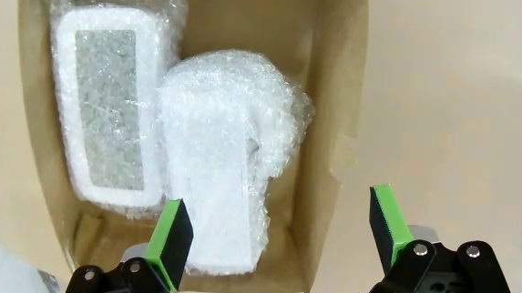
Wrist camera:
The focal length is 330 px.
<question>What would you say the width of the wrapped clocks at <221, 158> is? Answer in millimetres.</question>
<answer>71 millimetres wide.</answer>
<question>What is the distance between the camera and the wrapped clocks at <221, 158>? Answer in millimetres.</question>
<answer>Roughly 173 millimetres from the viewpoint.</answer>
